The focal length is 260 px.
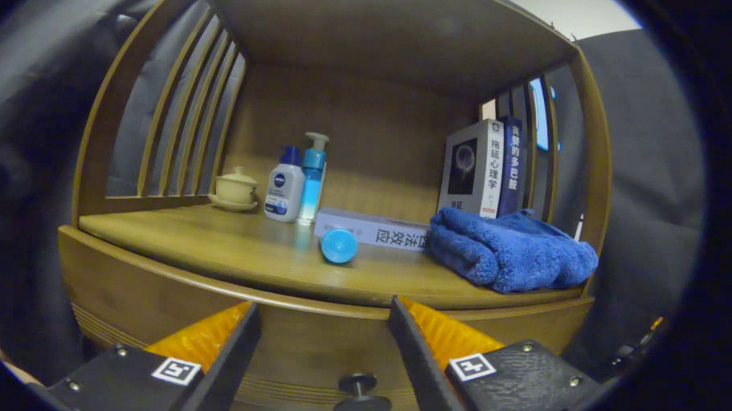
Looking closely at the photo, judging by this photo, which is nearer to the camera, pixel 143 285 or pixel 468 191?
pixel 143 285

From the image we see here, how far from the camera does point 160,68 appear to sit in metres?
0.479

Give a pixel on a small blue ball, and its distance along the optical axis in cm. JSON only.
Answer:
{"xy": [339, 246], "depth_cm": 22.5}

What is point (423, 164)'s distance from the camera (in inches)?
21.59

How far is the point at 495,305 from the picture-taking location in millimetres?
186

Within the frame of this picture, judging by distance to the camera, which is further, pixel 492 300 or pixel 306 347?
pixel 492 300

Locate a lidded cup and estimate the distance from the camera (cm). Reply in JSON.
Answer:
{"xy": [235, 189], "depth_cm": 39.3}

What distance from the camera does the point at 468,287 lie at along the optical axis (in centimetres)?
20.7

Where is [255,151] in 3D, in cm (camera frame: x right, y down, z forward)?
(-22.4, -12.9, 49.4)

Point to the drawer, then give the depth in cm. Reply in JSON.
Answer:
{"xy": [321, 363], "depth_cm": 14.1}

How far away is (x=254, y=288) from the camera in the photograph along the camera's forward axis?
0.506 feet

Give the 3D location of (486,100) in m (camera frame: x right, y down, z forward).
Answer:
(0.287, -0.272, 0.519)

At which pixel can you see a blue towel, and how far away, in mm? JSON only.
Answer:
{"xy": [507, 251], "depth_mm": 198}

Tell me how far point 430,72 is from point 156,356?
597mm

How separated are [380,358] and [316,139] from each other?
16.76 inches

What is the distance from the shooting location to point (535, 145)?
0.359m

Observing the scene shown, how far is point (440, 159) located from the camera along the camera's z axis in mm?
554

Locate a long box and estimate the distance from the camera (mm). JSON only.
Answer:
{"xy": [374, 227], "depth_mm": 359}

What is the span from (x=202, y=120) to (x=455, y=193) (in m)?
0.483

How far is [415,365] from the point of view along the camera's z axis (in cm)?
9.7

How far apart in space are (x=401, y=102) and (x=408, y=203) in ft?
0.836

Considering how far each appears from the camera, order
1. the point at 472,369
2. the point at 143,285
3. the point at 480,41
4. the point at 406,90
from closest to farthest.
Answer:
the point at 472,369, the point at 143,285, the point at 480,41, the point at 406,90

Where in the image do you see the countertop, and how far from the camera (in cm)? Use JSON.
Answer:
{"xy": [242, 248], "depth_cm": 20.9}
